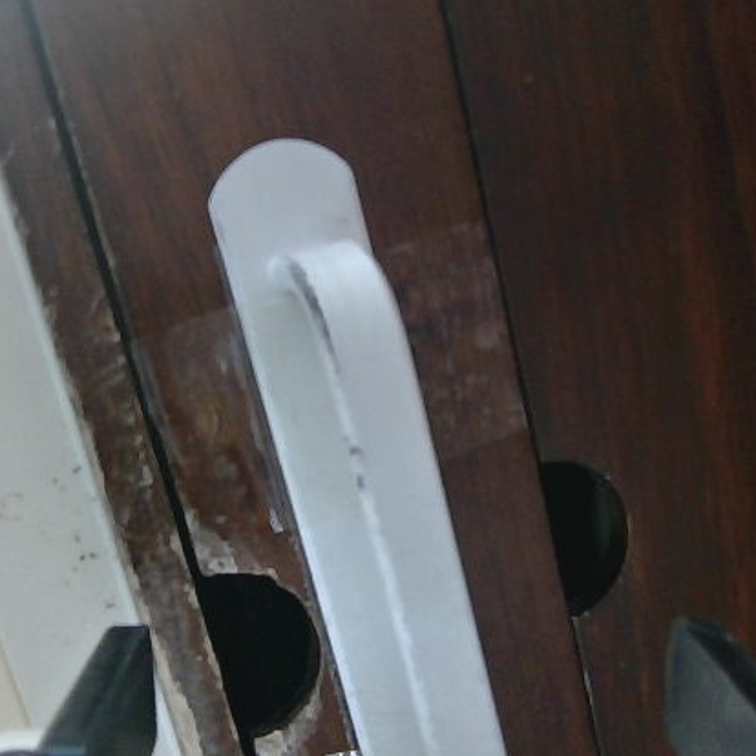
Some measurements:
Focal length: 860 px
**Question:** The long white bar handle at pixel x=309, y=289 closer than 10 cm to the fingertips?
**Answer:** yes

